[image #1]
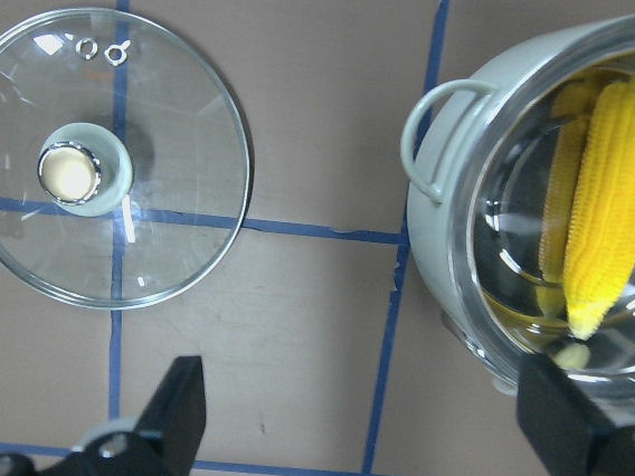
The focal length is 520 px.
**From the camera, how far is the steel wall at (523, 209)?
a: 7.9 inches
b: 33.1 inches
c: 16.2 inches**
c

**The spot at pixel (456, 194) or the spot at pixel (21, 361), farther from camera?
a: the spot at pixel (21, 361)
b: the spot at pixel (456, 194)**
a

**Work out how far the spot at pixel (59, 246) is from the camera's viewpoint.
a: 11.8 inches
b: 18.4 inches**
b

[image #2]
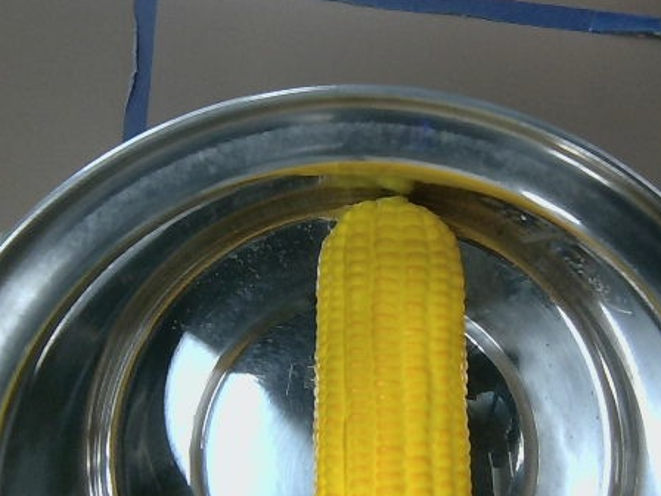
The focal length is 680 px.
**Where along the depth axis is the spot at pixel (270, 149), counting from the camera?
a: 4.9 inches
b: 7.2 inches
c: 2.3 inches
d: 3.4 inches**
b

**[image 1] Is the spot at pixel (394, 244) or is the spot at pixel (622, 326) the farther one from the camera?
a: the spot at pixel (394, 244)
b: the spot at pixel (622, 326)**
a

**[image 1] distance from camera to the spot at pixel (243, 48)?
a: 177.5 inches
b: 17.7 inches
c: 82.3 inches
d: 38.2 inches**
b

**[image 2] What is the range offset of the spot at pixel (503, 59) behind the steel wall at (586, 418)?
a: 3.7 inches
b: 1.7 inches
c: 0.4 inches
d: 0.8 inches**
b

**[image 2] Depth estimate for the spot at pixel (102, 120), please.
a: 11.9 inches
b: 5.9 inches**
a

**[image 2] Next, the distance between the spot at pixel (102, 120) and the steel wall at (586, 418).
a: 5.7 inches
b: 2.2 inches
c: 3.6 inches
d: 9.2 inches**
d

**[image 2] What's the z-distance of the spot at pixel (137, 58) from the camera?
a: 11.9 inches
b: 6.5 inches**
a

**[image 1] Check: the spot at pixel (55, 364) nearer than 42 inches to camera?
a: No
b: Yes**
b

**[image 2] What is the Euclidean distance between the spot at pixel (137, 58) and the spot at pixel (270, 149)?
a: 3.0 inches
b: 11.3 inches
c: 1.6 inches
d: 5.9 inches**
d

